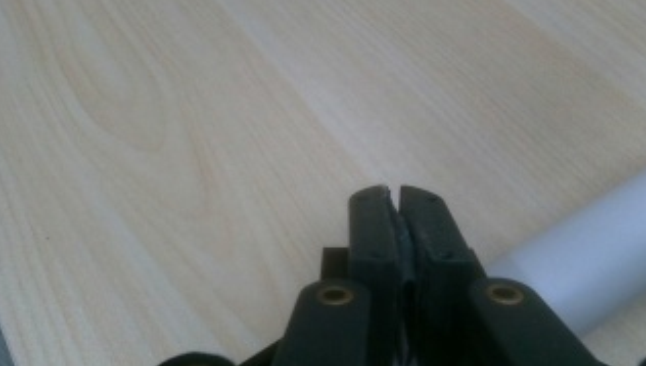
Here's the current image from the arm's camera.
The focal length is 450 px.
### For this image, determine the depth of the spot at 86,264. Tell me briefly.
13.4cm or so.

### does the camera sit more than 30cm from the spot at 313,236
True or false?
false

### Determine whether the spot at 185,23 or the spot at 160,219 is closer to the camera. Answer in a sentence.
The spot at 160,219 is in front.

